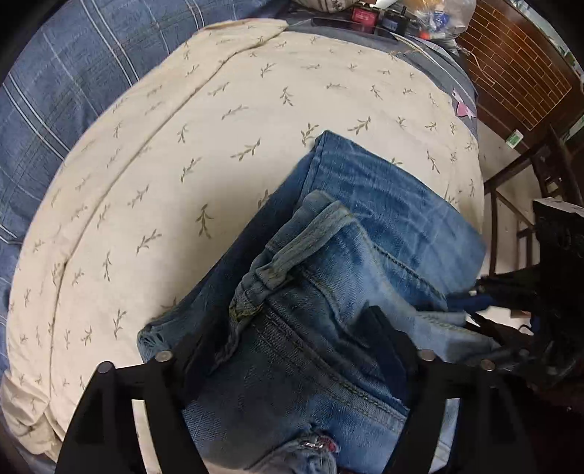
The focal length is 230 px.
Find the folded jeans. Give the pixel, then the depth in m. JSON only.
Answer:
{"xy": [328, 263], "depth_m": 0.116}

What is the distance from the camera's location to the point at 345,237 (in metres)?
0.116

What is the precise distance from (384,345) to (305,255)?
0.059 metres

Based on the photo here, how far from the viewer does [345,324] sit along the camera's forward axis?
0.107 m

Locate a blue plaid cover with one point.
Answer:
(59, 78)

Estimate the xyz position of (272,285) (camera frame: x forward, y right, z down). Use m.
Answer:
(0.116, -0.010, 0.025)

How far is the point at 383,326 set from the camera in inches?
3.48

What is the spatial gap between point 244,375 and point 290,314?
4.1 cm

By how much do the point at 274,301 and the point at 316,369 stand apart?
42 mm

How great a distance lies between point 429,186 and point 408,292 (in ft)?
0.362

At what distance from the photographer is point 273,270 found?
0.383 ft

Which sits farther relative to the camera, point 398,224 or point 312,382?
point 398,224

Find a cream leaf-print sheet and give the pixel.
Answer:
(224, 119)

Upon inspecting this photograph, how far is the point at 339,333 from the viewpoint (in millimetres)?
107

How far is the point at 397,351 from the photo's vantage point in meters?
0.071

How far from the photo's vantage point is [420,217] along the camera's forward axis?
0.155 m

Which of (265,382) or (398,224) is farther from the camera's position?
(398,224)

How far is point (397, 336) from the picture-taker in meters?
0.079

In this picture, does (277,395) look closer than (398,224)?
Yes

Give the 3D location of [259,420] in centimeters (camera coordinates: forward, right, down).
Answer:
(9.1, -1.7, 9.6)
